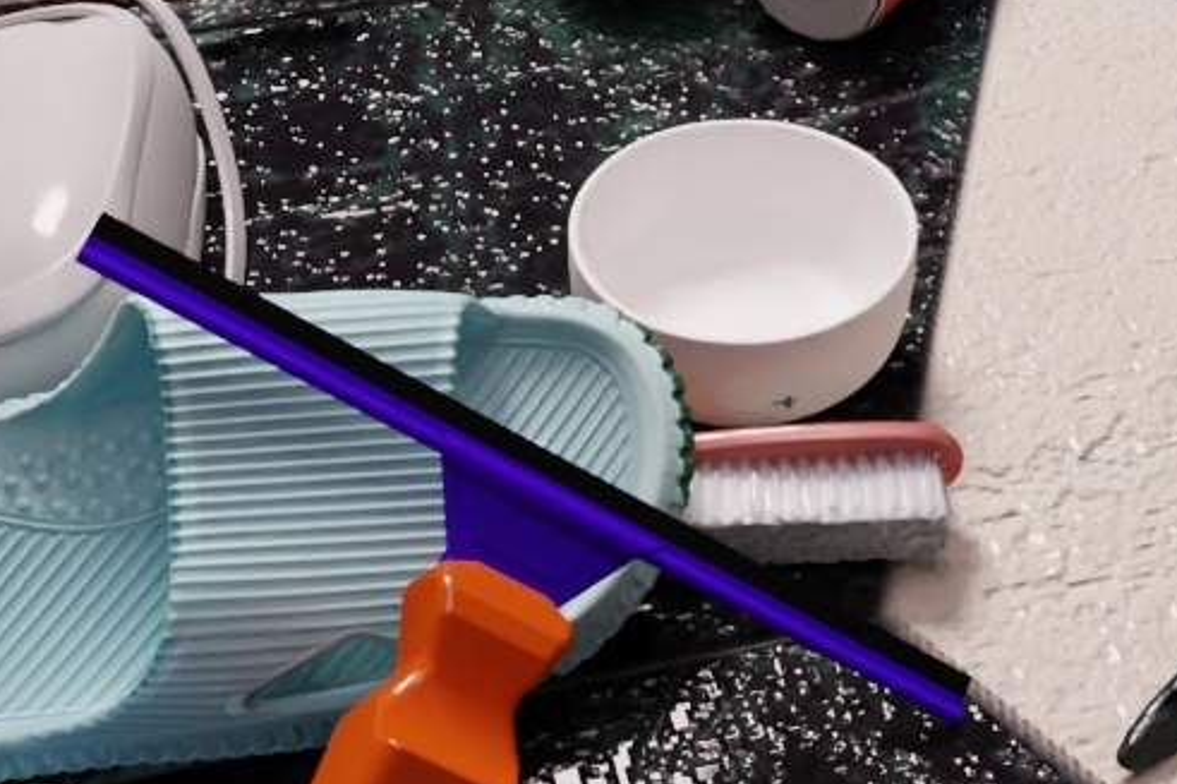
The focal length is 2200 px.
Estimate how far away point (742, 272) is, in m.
0.635
